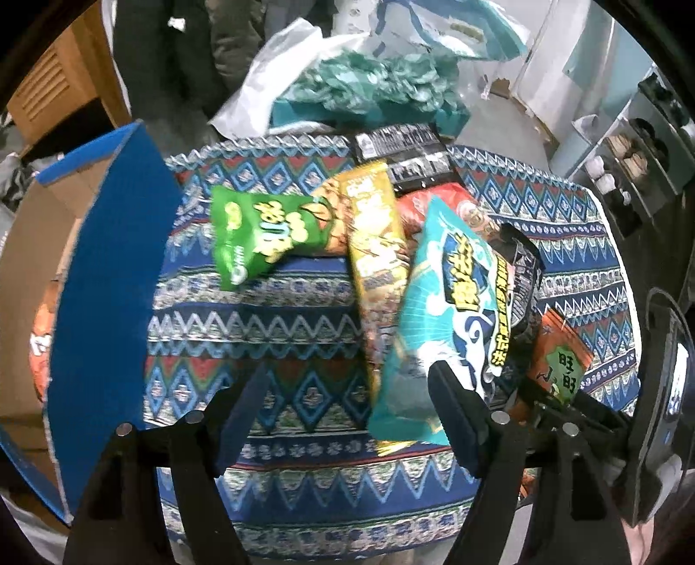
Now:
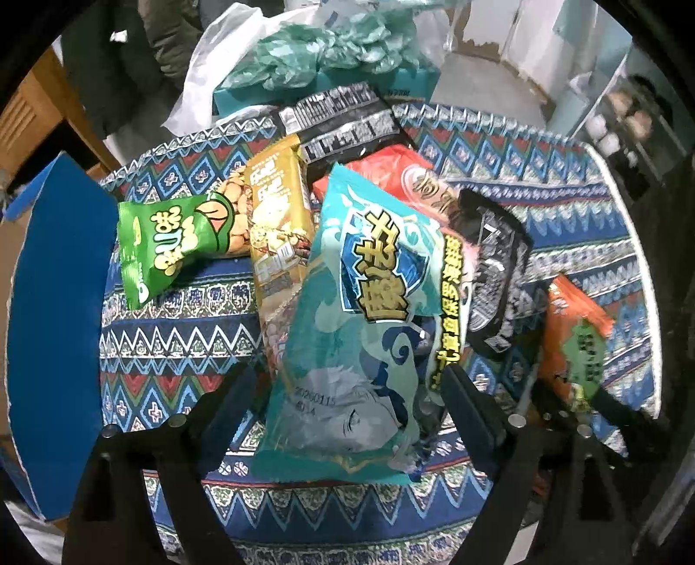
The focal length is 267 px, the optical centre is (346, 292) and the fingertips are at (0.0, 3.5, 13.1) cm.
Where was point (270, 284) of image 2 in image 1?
[374, 279]
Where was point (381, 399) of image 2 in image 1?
[464, 367]
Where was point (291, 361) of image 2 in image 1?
[406, 337]
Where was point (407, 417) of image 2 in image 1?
[476, 384]
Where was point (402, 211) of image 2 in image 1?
[472, 235]
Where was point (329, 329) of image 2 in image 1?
[436, 314]
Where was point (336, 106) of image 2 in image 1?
[406, 141]
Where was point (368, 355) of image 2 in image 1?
[456, 334]
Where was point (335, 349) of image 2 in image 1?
[439, 328]
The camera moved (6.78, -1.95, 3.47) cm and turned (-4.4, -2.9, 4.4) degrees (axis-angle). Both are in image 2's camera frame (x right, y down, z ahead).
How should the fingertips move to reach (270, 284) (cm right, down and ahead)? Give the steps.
Match in image 1: (374, 279)
Lens distortion: small
With the camera's turn undone = (374, 279) rotated by (4.4, 2.9, -4.4) degrees = (386, 256)
Shift in x = 386 - 270 = 116 px
Pixels from centre = 386 - 346 = 40 px
Depth = (focal length * move right - pixels from centre * move ahead) / shift = (267 * 6.78 - 40 * 3.47) / 116 = (1810.26 - 138.8) / 116 = 1671.46 / 116 = 14.4 cm
Right of the camera = (x - centre x) * depth / focal length = (270 - 346) * 14.4 / 267 = -4.1 cm
Down from the camera = (y - centre y) * depth / focal length = (284 - 292) * 14.4 / 267 = -0.4 cm
From the fingertips = (right, down, depth) - fingertips = (-4.1, -0.4, 14.4) - (0.0, 3.5, 13.1) = (-4.1, -3.9, 1.3) cm
Between the fingers? no
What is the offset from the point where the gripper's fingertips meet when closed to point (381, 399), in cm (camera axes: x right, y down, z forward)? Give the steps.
Match in image 1: (464, 367)
Lens distortion: too large to triangulate
Depth ~ 11.4 cm
Right of the camera ~ 1.6 cm
Down from the camera ~ 4.9 cm
From the fingertips = (right, down, depth) - fingertips = (1.6, 4.9, 11.4) - (0.0, 3.5, 13.1) = (1.6, 1.4, -1.7) cm
Between the fingers? yes
